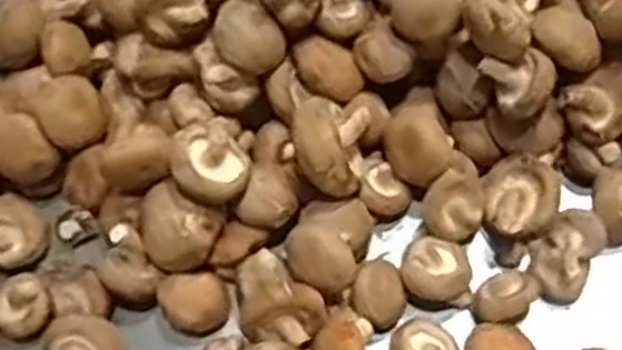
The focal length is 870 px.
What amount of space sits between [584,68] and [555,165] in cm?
7.9

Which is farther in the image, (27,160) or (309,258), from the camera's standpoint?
(27,160)

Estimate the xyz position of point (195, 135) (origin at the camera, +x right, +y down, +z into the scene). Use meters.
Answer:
(-0.073, -0.025, 0.566)

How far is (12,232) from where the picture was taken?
62.2cm

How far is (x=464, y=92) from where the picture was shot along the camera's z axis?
1.932ft

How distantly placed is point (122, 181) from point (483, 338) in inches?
10.01

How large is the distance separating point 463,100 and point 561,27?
0.08 meters

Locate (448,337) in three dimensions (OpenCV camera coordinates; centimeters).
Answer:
(9.0, 10.6, 55.8)

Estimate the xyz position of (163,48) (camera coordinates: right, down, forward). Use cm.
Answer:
(-10.1, -8.8, 62.4)

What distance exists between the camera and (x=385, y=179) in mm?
607

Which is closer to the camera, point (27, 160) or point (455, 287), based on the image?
point (455, 287)

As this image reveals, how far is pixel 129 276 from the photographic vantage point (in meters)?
0.58

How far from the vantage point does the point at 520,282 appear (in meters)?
0.55

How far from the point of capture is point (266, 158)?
60.2 centimetres

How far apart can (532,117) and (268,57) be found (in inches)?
7.00

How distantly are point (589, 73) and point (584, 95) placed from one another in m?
0.01

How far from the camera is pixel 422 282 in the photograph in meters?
0.56

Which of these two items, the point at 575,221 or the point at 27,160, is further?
the point at 27,160

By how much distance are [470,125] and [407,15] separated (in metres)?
0.09

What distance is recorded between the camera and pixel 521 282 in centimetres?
54.9

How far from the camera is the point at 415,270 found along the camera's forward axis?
559 mm
